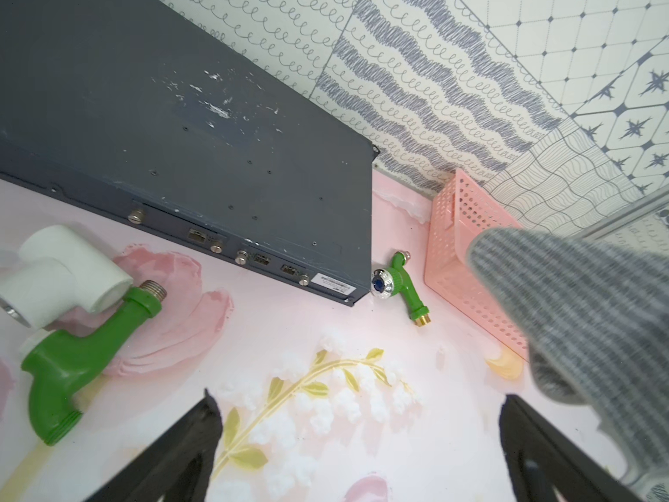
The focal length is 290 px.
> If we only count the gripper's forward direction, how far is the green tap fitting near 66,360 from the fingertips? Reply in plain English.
Only counting the approach direction, the green tap fitting near 66,360 is forward of the fingertip plane by 0.08 metres.
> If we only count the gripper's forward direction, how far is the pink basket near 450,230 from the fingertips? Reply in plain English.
Only counting the approach direction, the pink basket near 450,230 is forward of the fingertip plane by 0.38 metres.
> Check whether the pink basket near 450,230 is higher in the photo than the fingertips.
Yes.
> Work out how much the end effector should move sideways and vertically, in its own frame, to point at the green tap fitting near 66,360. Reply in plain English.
The alignment correction needed for the green tap fitting near 66,360 in the gripper's frame is 0.20 metres to the left and 0.06 metres down.
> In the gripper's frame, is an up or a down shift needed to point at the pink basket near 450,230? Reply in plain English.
In the tool frame, the vertical direction toward the pink basket near 450,230 is down.
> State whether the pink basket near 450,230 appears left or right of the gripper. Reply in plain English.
To center on the pink basket near 450,230, the arm must translate right.
